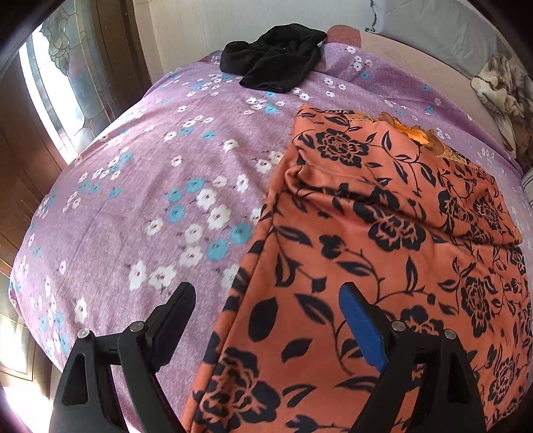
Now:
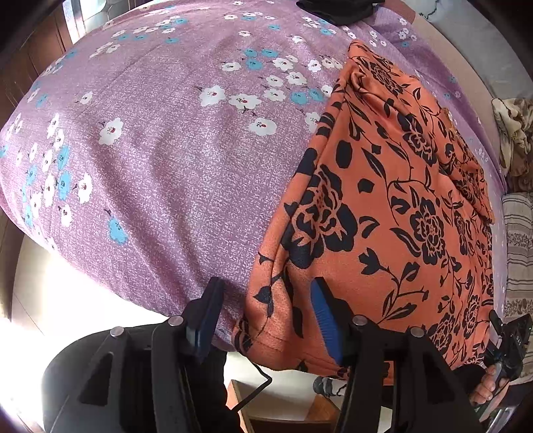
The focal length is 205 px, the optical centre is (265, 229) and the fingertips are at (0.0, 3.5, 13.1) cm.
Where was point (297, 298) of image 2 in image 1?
out of view
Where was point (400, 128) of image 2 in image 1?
[362, 222]
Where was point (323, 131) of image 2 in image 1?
[231, 302]
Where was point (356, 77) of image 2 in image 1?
[291, 177]
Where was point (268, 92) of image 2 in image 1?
[184, 256]
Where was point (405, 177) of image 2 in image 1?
[369, 301]
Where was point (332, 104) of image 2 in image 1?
[250, 249]
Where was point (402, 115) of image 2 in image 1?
[362, 202]
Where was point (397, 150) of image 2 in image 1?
[354, 268]
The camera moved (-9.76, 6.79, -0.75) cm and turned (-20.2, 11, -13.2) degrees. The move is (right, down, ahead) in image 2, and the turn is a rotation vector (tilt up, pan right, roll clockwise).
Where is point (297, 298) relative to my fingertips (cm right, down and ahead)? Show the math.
Match in image 1: out of view, so can't triangulate
Estimated depth: about 12.0 cm
Right of the camera: about 1.9 cm
Down from the camera: about 4.3 cm
Offset = (right, down, depth) - fingertips = (1.9, 4.3, 12.0) - (0.0, 3.5, 13.1) = (1.9, 0.8, -1.1) cm
Between the fingers? yes
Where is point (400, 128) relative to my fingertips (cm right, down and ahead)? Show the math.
Match in image 1: (362, 222)
Lens distortion: too large to triangulate
Estimated depth: about 17.8 cm
Right of the camera: about 15.6 cm
Down from the camera: about -11.8 cm
Offset = (right, down, depth) - fingertips = (15.6, -11.8, 17.8) - (0.0, 3.5, 13.1) = (15.6, -15.3, 4.7) cm
Between the fingers? no
